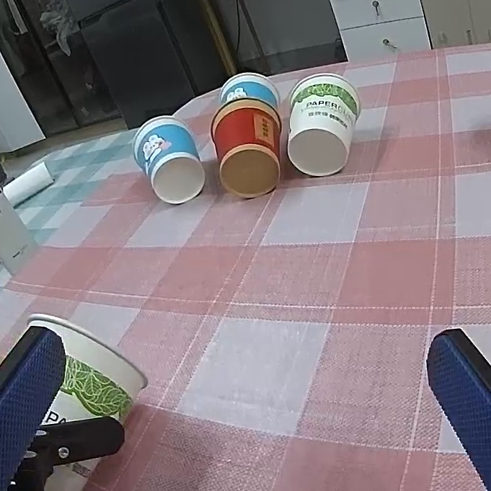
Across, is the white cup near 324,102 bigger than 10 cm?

nope

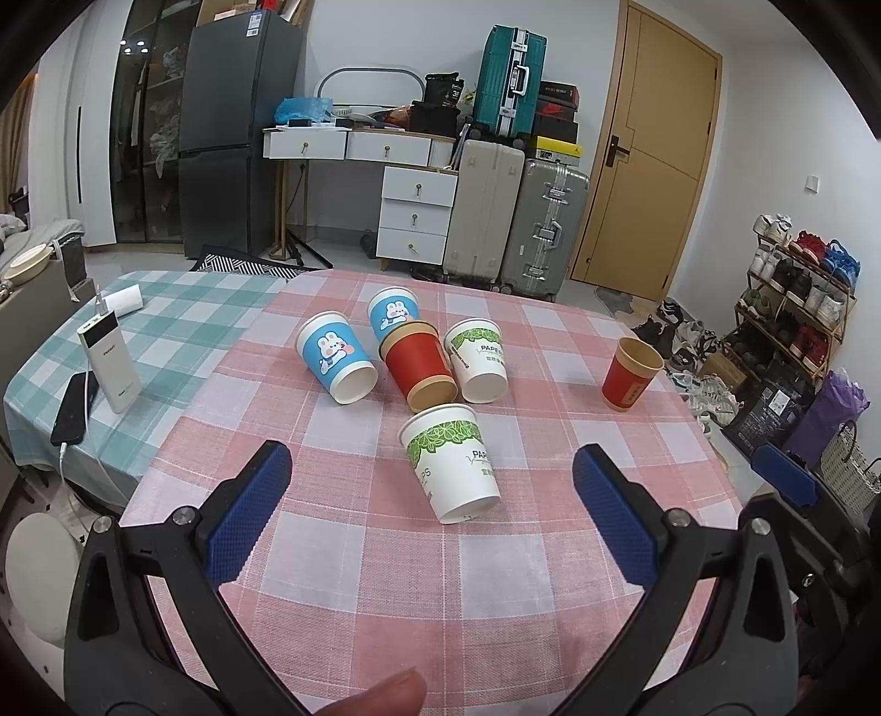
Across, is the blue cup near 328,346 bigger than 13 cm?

nope

